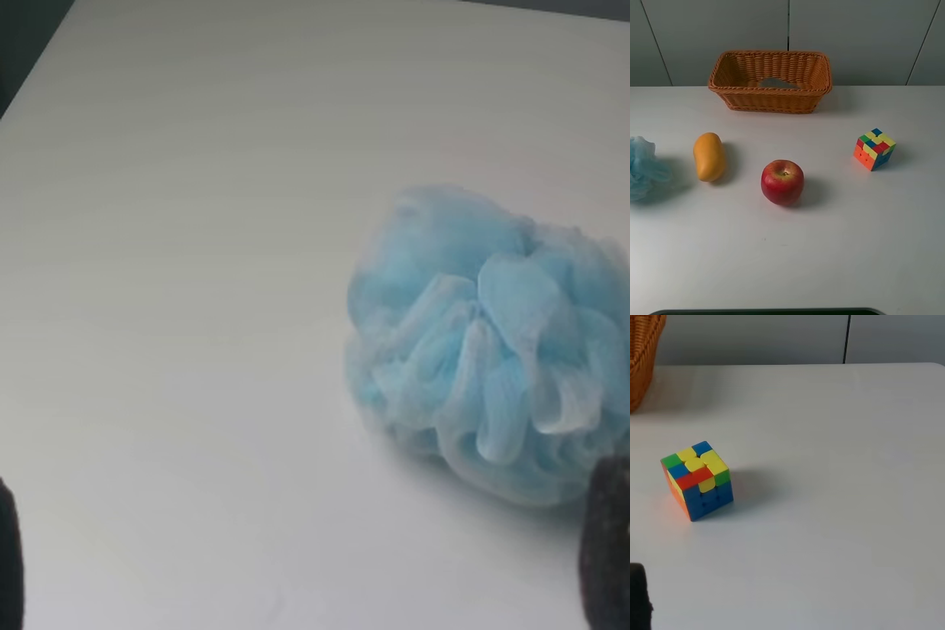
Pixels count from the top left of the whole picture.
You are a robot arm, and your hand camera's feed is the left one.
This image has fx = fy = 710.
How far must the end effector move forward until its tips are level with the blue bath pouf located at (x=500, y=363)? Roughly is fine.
I'd say 150 millimeters.
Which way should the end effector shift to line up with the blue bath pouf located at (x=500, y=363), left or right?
That's right.
